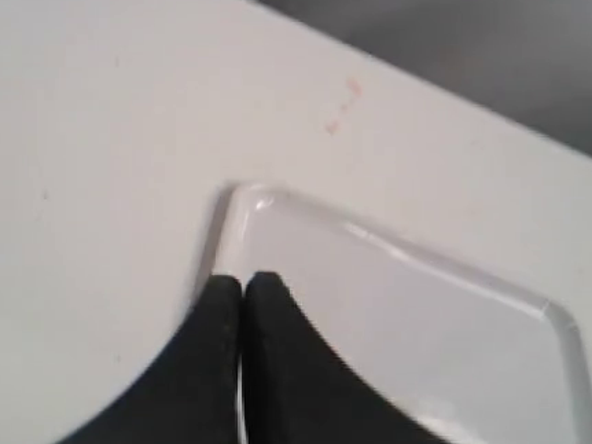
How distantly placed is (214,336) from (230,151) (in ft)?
1.238

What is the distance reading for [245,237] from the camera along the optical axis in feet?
1.394

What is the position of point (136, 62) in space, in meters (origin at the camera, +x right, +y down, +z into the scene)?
(-0.115, -0.115, 0.474)

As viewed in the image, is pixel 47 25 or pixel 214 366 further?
pixel 47 25

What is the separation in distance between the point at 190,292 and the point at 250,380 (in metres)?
0.288

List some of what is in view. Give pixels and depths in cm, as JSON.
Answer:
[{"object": "tray", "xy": [420, 351], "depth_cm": 43.7}]

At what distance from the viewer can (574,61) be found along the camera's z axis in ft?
2.481

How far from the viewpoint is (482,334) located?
18.48 inches

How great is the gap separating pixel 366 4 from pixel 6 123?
17.87 inches

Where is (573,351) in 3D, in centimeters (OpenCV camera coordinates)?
(19.0, 8.8, 49.7)

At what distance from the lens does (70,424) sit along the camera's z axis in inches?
12.49

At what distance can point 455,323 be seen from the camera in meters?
0.464

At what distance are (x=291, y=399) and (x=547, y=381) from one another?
434mm

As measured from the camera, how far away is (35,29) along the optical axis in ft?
1.467

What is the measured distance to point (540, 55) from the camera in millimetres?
756

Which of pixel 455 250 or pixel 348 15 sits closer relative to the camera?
pixel 455 250

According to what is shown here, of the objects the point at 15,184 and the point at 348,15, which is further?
the point at 348,15

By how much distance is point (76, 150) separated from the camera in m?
0.405
